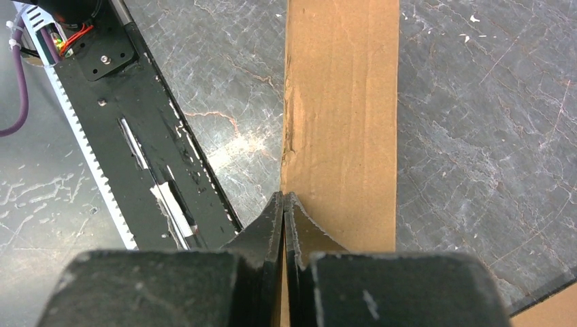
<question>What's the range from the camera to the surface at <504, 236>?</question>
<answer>31.0 cm</answer>
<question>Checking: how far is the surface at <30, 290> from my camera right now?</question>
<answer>34.7 cm</answer>
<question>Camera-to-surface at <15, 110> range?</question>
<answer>37.3 cm</answer>
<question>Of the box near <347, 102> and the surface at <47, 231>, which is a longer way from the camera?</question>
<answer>The surface at <47, 231></answer>
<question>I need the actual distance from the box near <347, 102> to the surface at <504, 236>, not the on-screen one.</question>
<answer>27.6 cm</answer>
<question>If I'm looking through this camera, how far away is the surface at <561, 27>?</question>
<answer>32.5 cm</answer>
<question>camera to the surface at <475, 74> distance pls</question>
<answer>32.9 cm</answer>
